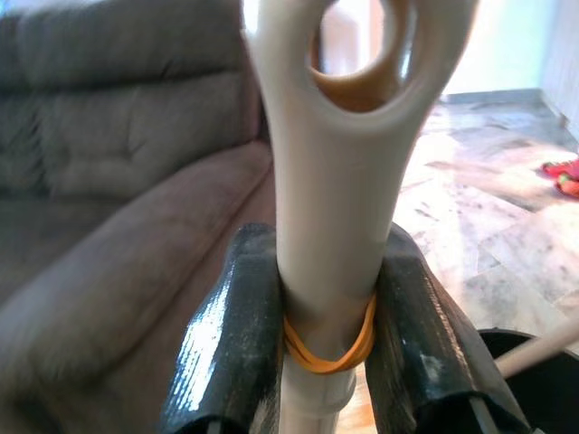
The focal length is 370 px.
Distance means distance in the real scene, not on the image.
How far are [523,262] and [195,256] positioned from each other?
1.112 meters

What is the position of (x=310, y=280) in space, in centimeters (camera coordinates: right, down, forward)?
(0.3, 1.2, 6.7)

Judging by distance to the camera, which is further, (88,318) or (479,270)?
(479,270)

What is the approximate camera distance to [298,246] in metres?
0.065

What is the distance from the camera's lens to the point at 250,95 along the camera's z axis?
92.6 centimetres

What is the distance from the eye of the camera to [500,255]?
1.288 m

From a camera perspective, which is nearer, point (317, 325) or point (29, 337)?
point (317, 325)

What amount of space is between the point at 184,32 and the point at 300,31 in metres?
0.921

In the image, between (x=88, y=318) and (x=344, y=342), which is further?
(x=88, y=318)

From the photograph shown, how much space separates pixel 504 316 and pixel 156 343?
3.164 ft

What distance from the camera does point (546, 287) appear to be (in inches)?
44.87

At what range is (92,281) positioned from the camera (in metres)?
0.538

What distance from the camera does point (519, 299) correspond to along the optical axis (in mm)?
1111

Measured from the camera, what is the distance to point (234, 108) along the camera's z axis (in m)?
0.903

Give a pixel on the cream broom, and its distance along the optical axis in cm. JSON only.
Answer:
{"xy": [329, 226], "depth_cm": 6.1}

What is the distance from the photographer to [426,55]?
0.079 metres

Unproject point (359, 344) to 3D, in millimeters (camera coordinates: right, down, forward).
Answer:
(13, 25, 72)

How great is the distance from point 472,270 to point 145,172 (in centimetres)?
107.1
